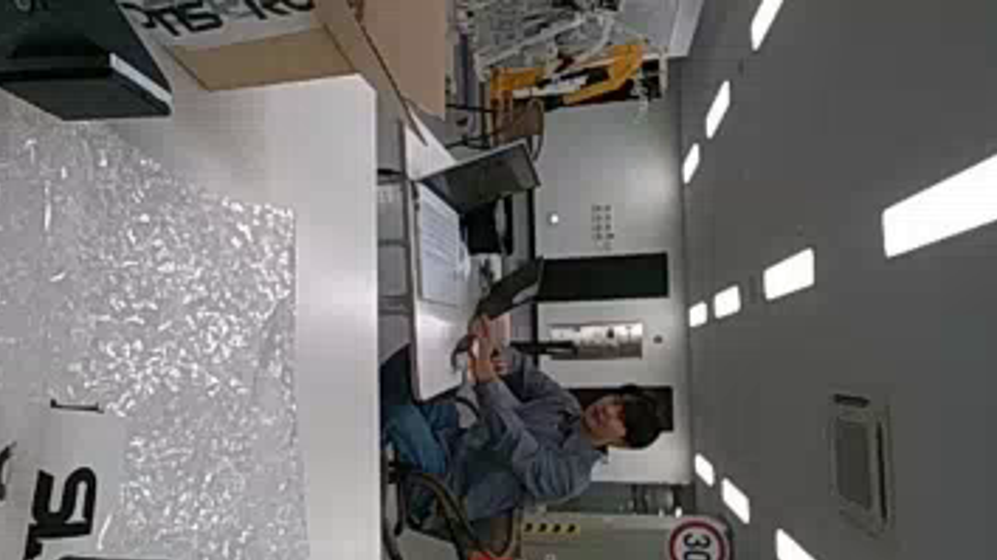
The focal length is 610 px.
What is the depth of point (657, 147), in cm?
987.9
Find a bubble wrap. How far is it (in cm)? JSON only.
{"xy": [125, 294], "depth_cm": 24.7}
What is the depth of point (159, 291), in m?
0.27
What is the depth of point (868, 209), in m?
3.70
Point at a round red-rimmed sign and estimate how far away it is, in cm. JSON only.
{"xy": [699, 544], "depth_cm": 456.5}
